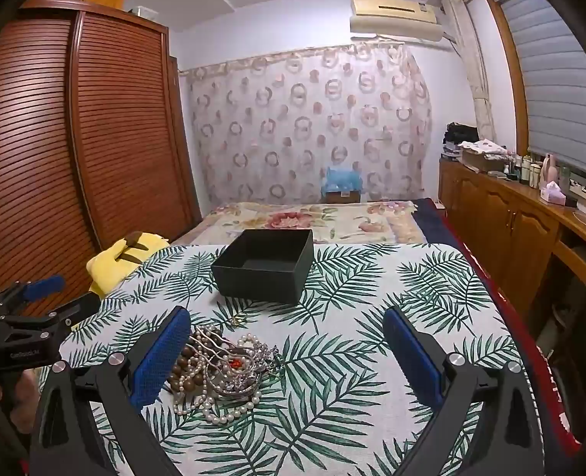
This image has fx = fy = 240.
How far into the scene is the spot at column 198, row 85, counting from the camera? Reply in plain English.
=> It's roughly 1.89 meters from the lens.
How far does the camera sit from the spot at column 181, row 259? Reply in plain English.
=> It's 0.48 meters away.
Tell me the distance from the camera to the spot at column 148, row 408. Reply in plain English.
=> Around 0.17 meters.
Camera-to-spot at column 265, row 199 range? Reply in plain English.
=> It's about 2.33 meters away.
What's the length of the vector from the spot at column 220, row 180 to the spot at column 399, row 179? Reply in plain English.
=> About 1.76 meters, straight-line.
